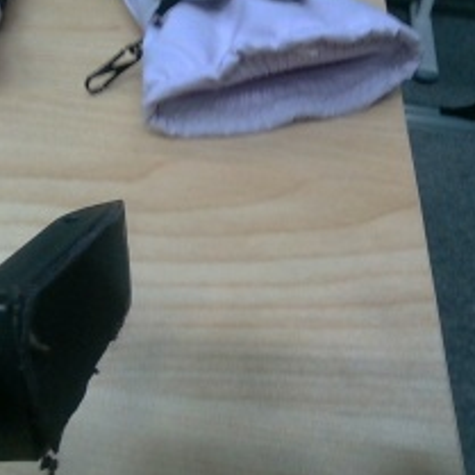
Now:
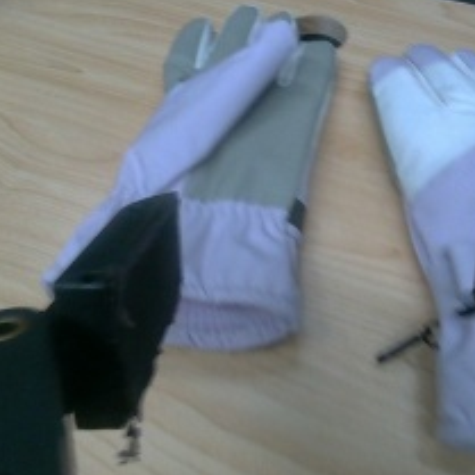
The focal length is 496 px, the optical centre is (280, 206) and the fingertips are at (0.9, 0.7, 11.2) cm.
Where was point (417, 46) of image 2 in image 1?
out of view
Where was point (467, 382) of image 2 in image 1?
[163, 50]
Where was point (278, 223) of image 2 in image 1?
out of view
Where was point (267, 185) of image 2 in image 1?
out of view
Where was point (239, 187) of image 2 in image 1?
out of view
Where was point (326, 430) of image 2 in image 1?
[22, 146]
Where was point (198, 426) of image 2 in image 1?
out of view
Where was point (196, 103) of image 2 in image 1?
out of view
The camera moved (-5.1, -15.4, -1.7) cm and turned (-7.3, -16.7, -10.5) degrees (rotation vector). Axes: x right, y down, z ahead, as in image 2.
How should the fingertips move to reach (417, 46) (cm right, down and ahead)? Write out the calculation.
Match in image 1: out of view, so can't triangulate
Estimated depth ≈ 33.0 cm
Right of the camera = (x - centre x) * depth / focal length = (417 - 280) * 33.0 / 496 = 9.1 cm
Down from the camera = (y - centre y) * depth / focal length = (46 - 206) * 33.0 / 496 = -10.6 cm
Offset = (right, down, depth) - fingertips = (9.1, -10.6, 33.0) - (0.9, 0.7, 11.2) = (8.2, -11.3, 21.8) cm
Between the fingers? no
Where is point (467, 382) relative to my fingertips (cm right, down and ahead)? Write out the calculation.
Match in image 1: (163, 50)
Lens distortion: small
Without the rotation = (163, 50) rotated by (7.3, 16.7, 10.5) degrees = (344, -26)
Parallax in y = -26 - 382 = -408 px
Pixels from centre = -26 - 206 = -232 px
Depth = (focal length * move down - pixels from centre * move ahead) / parallax = (496 * (-15.4) - (-232) * (-1.7)) / (-408) = (-7638.4 - 394.4) / (-408) = -8032.8 / (-408) = 19.7 cm
Right of the camera = (x - centre x) * depth / focal length = (467 - 280) * 19.7 / 496 = 7.4 cm
Down from the camera = (y - centre y) * depth / focal length = (382 - 206) * 19.7 / 496 = 7.0 cm
Offset = (right, down, depth) - fingertips = (7.4, 7.0, 19.7) - (0.9, 0.7, 11.2) = (6.5, 6.3, 8.5) cm
Between the fingers? no
